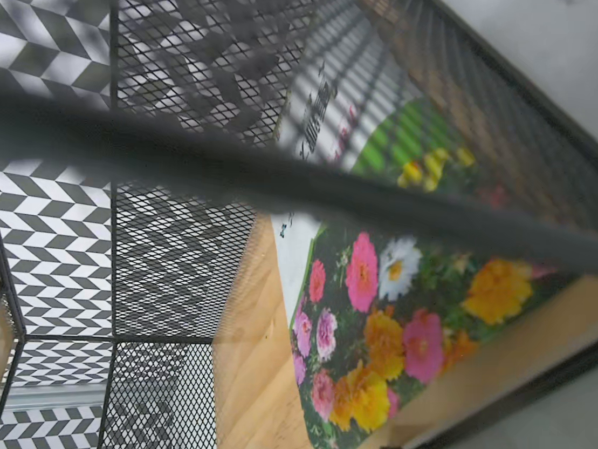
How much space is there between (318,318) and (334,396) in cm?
2.7

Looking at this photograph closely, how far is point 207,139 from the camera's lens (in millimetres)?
38

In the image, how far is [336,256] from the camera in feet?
0.41

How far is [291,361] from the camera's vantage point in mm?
159

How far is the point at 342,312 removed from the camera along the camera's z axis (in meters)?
0.12

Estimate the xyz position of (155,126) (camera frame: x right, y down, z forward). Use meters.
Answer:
(-0.015, -0.009, 0.037)

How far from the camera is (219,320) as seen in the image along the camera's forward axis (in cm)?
29.3

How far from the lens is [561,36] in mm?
82

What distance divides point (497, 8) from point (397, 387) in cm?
9.2

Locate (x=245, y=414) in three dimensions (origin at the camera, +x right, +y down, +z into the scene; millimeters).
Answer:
(-32, 106, 208)

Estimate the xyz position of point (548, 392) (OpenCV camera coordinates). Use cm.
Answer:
(5.1, 3.2, 7.4)

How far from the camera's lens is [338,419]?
0.12 m

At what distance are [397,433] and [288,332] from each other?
0.249ft

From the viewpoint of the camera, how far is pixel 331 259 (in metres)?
0.13

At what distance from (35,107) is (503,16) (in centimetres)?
10.1

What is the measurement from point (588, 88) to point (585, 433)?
6.3 centimetres

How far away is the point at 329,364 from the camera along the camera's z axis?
0.12m
